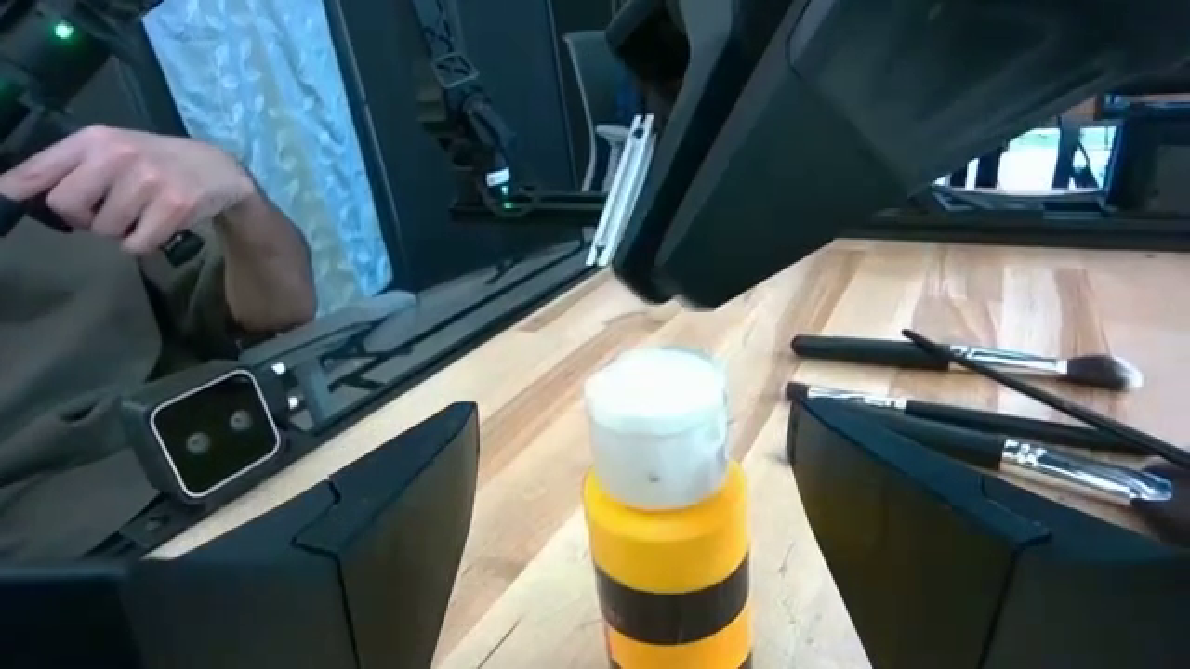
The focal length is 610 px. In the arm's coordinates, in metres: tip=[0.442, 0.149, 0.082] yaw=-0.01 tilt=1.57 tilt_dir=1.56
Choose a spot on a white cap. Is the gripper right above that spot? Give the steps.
White cap: pixel (655, 396)
Where the gripper would land: (647, 436)
Error right in the picture: about 0.002 m
Error up in the picture: about 0.000 m
Picture right, in the arm's axes = (cos(yaw), sin(yaw)) = (cos(-0.01), sin(-0.01)) = (1.000, -0.010)
Picture up, in the arm's axes = (-sin(yaw), cos(yaw)) = (0.010, 1.000)
Move = error right * picture right + error up * picture up = 0.002 * (1.000, -0.010) + 0.000 * (0.010, 1.000) = (0.002, 0.000) m
Target = tip + move = (0.442, 0.149) + (0.002, 0.000) = (0.444, 0.149) m
Length of the move = sqrt(0.002^2 + 0.000^2) = 0.002 m
Lined up (within 0.02 m)? 0.002 < 0.02, so yes
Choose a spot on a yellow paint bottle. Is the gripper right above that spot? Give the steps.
Yellow paint bottle: pixel (662, 485)
Where the gripper would land: (647, 436)
Error right in the picture: about 0.002 m
Error up in the picture: about -0.006 m
Picture right, in the arm's axes = (cos(yaw), sin(yaw)) = (cos(-0.01), sin(-0.01)) = (1.000, -0.010)
Picture up, in the arm's axes = (-sin(yaw), cos(yaw)) = (0.010, 1.000)
Move = error right * picture right + error up * picture up = 0.002 * (1.000, -0.010) + (-0.006) * (0.010, 1.000) = (0.002, -0.006) m
Target = tip + move = (0.442, 0.149) + (0.002, -0.006) = (0.444, 0.143) m
Length of the move = sqrt(0.002^2 + (-0.006)^2) = 0.006 m
Lined up (within 0.02 m)? 0.006 < 0.02, so yes
